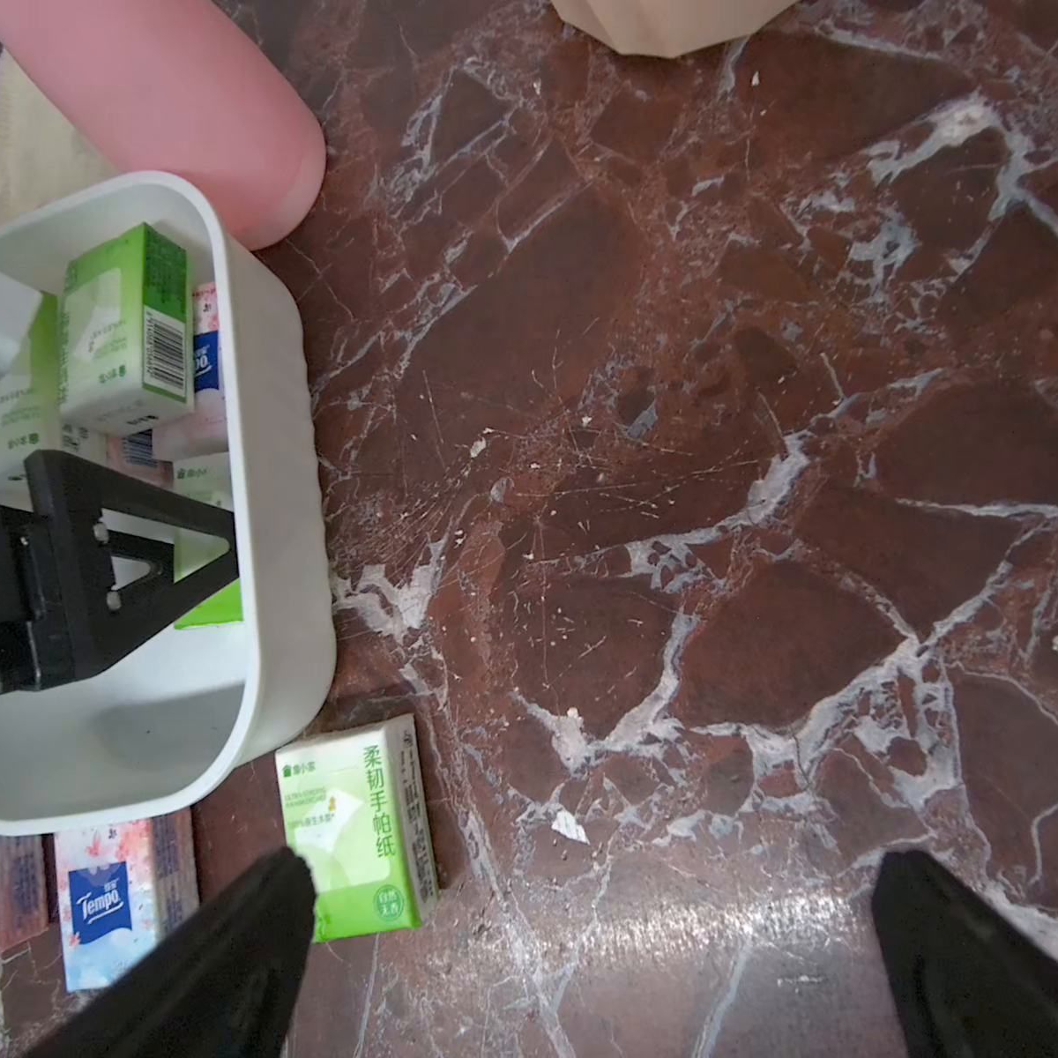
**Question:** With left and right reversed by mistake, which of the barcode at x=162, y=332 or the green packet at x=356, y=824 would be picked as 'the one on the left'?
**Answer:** The green packet.

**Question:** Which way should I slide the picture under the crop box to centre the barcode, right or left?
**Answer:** Right.

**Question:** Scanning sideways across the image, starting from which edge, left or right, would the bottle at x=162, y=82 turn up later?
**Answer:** Right.

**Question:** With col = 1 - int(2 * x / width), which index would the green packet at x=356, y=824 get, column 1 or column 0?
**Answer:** Column 1.

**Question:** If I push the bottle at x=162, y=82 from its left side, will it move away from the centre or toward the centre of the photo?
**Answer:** Toward the centre.

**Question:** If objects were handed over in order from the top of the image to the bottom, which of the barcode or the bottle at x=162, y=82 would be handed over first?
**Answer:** The bottle.

